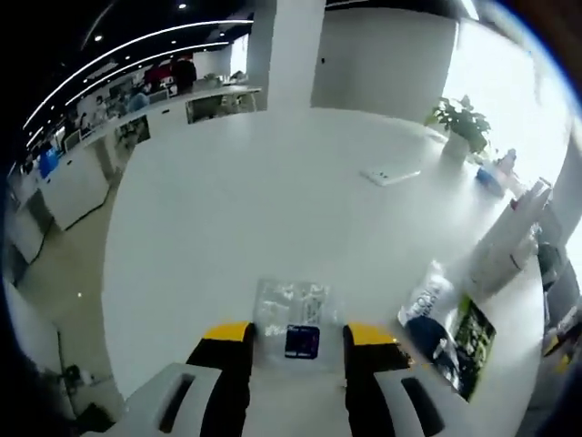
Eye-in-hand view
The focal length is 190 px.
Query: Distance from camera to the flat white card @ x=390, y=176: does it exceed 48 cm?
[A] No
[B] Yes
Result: [A]
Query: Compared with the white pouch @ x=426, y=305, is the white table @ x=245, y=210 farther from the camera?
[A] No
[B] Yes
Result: [B]
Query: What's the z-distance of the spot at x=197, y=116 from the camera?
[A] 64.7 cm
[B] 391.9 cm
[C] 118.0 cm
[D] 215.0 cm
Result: [D]
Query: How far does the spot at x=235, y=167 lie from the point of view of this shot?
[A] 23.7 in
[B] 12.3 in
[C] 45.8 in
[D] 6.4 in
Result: [B]
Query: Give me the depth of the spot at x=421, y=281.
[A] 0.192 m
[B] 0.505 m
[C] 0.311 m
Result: [A]
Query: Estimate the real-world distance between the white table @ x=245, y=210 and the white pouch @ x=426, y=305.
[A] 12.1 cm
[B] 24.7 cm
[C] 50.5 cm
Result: [B]
